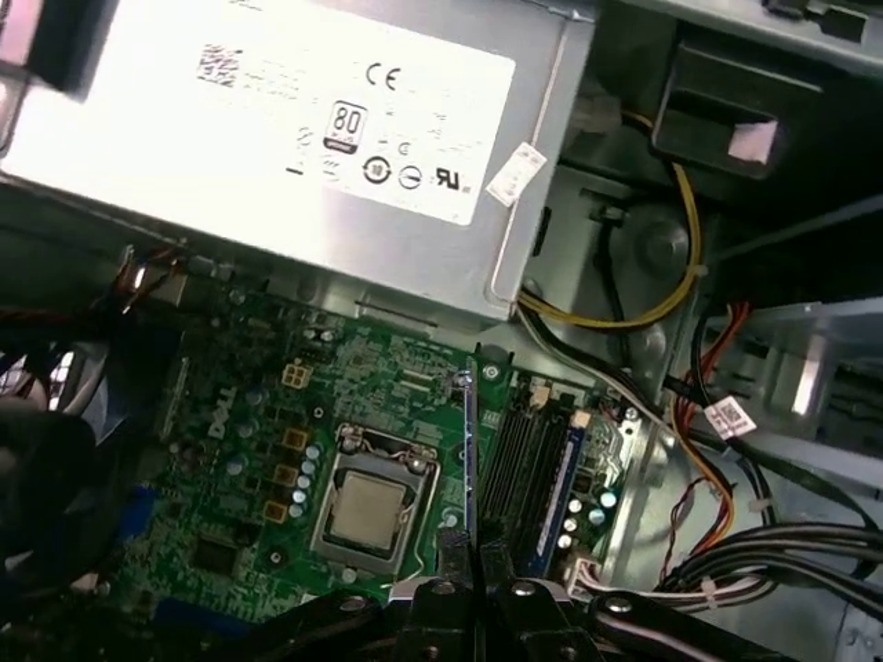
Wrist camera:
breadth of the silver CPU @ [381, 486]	4.9 cm
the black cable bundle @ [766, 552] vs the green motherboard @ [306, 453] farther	The green motherboard
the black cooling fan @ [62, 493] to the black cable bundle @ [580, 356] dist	21.9 cm
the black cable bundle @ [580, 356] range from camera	27.1 cm
